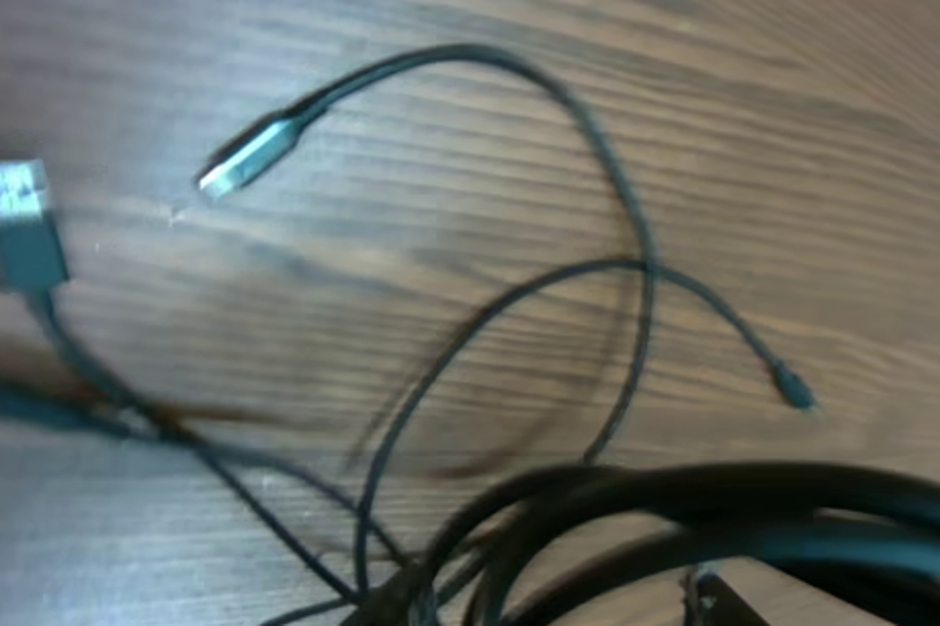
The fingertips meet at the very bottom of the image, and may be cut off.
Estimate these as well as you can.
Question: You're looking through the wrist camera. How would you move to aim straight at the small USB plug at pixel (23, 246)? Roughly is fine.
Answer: Shift 139 mm left and 26 mm up.

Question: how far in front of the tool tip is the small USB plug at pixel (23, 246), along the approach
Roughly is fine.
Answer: The small USB plug at pixel (23, 246): 94 mm.

